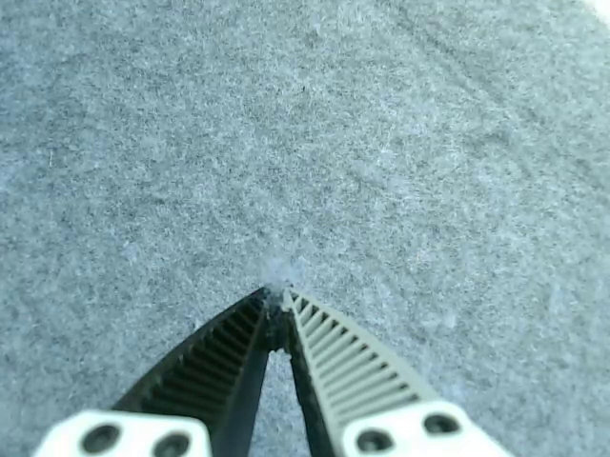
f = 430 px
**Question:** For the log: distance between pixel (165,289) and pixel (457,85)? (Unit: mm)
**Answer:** Just about 149 mm.

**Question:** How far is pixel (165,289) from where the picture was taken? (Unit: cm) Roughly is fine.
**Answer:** Close to 17 cm.

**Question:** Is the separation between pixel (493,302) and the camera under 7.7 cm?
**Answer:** Nope

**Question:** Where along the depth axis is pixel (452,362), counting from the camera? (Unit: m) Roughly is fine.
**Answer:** 0.16 m or so.

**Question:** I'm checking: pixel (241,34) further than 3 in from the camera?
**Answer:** Yep

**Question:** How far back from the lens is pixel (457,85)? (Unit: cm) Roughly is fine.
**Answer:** Estimated at 18 cm.

